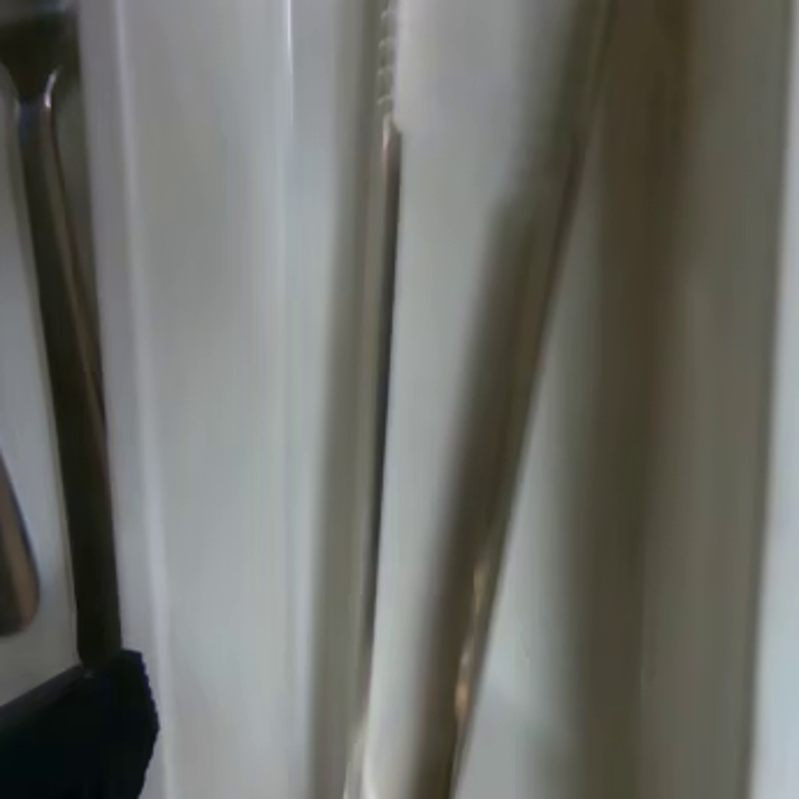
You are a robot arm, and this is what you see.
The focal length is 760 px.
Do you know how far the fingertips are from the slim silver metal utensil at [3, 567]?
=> about 0.132 m
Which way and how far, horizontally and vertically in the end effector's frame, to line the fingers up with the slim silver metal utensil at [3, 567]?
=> 0.112 m to the left, 0.030 m down
